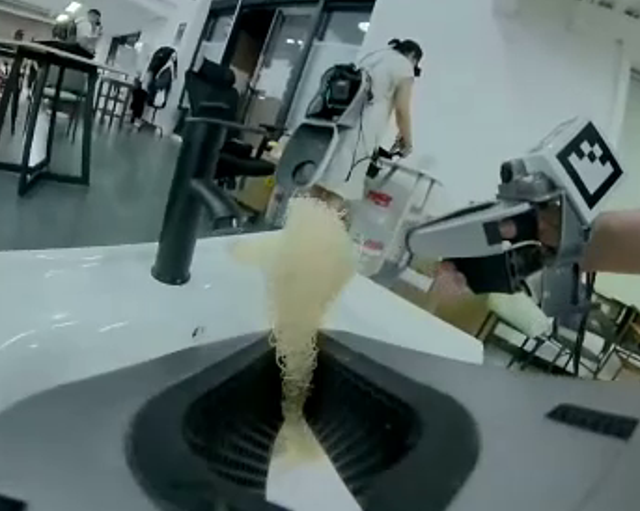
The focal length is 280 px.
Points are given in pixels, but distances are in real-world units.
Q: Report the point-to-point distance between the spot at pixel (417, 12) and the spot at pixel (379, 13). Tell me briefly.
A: Estimated: 0.4 m.
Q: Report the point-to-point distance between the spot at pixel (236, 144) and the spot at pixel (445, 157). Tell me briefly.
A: Estimated: 1.7 m.
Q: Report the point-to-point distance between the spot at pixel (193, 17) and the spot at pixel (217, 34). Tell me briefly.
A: Estimated: 0.6 m.
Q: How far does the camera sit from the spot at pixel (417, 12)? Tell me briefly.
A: Maybe 1.9 m.
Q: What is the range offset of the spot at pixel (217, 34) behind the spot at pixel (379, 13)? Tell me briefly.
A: About 1.4 m.
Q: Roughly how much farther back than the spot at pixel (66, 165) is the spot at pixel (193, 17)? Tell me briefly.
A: Around 1.9 m, I think.
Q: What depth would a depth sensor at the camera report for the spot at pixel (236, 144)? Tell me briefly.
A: Close to 1.8 m.
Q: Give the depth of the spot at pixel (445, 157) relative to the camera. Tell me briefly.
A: Around 2.1 m.
